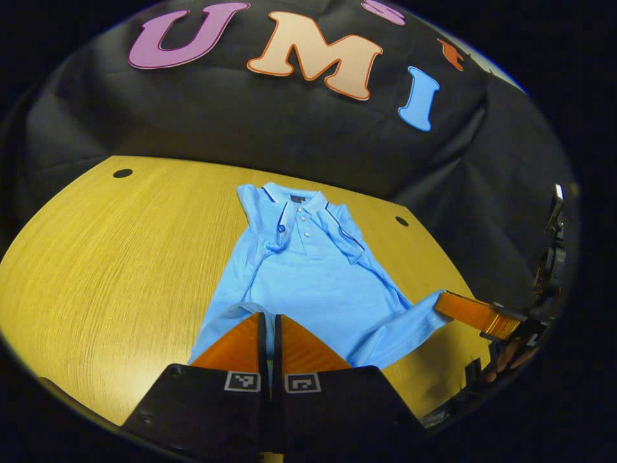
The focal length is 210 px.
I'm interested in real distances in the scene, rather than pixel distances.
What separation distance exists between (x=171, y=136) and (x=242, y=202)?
0.315 metres

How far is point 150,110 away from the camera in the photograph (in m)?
0.314

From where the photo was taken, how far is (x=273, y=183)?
1.572ft

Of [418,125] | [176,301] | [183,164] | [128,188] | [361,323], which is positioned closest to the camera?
[176,301]

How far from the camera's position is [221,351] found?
8.2 cm

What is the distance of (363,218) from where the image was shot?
520 millimetres

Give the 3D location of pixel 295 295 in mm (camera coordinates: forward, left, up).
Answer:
(259, 15, -96)

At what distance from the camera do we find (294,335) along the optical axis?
110 mm

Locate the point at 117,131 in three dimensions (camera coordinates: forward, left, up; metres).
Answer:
(0.310, 0.509, 0.330)

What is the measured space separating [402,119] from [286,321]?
0.664 m

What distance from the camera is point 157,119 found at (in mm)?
343

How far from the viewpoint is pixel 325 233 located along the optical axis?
397 mm

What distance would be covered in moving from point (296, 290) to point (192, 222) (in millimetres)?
211

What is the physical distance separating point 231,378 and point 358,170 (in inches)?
25.53

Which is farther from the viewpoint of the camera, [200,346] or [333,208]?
[333,208]

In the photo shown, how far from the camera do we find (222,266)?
0.841 ft

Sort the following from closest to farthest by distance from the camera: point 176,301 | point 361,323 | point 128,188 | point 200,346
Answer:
point 200,346
point 176,301
point 361,323
point 128,188

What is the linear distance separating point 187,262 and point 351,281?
9.75 inches

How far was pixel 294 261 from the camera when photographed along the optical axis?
30.8cm

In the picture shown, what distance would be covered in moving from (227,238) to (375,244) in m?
0.307

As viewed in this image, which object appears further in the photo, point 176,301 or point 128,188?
point 128,188

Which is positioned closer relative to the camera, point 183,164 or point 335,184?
point 183,164

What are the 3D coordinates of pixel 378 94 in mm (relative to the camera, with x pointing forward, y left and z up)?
(431, -222, 433)
